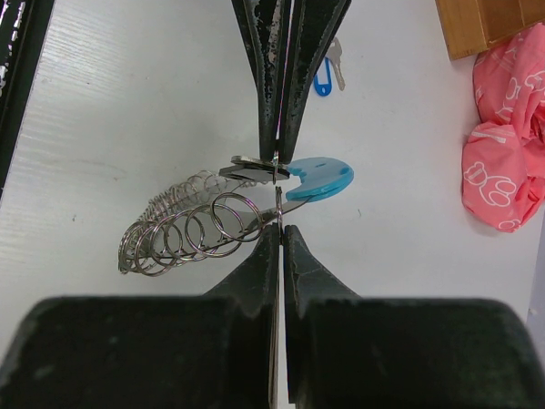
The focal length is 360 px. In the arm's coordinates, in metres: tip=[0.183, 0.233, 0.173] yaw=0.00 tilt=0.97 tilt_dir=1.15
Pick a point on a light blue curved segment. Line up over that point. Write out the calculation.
Light blue curved segment: at (325, 176)
Spot straight below the gripper: (183, 205)
Offset right in the picture ≈ 0.030 m
Offset up in the picture ≈ 0.023 m
Picture right, in the arm's axes = (cos(yaw), sin(yaw)) = (cos(0.00), sin(0.00)) = (1.000, 0.000)
Picture up, in the arm's axes = (-sin(yaw), cos(yaw)) = (0.000, 1.000)
Move = offset right × picture right + offset up × picture up = 0.030 × (1.000, 0.000) + 0.023 × (0.000, 1.000) = (0.030, 0.023) m
New position = tip + move = (0.183, 0.233) + (0.030, 0.023) = (0.213, 0.256) m
Length of the move = √(0.030² + 0.023²) = 0.038 m
Lined up to begin with (within 0.02 m)? 0.038 ≥ 0.02, so no
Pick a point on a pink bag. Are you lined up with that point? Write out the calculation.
Pink bag: at (520, 156)
Spot straight below the gripper: (183, 205)
Offset right in the picture ≈ 0.383 m
Offset up in the picture ≈ 0.048 m
Picture right, in the arm's axes = (cos(yaw), sin(yaw)) = (cos(0.00), sin(0.00)) = (1.000, 0.000)
Picture up, in the arm's axes = (-sin(yaw), cos(yaw)) = (0.000, 1.000)
Move = offset right × picture right + offset up × picture up = 0.383 × (1.000, 0.000) + 0.048 × (0.000, 1.000) = (0.383, 0.048) m
New position = tip + move = (0.183, 0.233) + (0.383, 0.048) = (0.566, 0.281) m
Length of the move = √(0.383² + 0.048²) = 0.386 m
Lined up (within 0.02 m)? 0.386 ≥ 0.02, so no
